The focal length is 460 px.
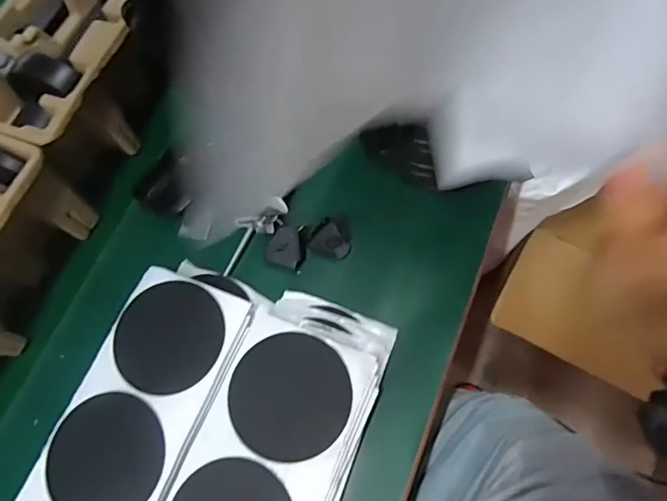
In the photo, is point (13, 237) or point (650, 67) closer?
point (650, 67)

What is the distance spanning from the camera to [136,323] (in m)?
0.41

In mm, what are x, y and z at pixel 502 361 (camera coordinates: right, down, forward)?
(392, 256, 1046)

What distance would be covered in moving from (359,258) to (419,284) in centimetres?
6.3

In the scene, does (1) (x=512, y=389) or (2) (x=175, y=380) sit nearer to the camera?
(2) (x=175, y=380)

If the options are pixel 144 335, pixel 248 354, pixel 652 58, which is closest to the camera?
pixel 652 58

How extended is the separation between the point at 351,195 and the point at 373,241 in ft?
0.15

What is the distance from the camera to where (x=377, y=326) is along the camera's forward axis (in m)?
0.40

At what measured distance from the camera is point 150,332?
0.42 metres

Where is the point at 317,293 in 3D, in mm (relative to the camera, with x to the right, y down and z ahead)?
(-14, 39, 416)

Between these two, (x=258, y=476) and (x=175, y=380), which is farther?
(x=175, y=380)

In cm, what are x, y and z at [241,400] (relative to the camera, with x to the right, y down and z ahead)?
(-7.1, 11.7, 35.6)

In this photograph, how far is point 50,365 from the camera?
41.8 cm

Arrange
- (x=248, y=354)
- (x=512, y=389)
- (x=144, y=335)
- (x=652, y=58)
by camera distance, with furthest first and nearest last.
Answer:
(x=512, y=389)
(x=144, y=335)
(x=248, y=354)
(x=652, y=58)

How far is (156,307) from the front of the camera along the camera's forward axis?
1.415 feet

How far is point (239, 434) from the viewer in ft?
1.14

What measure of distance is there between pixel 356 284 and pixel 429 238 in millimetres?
82

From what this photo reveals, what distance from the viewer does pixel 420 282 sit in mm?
432

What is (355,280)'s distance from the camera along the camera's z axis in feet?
1.39

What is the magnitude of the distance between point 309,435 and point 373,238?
0.593 feet

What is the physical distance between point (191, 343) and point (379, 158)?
25.4 centimetres

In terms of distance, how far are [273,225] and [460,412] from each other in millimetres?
295

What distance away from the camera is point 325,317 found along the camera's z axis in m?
0.40
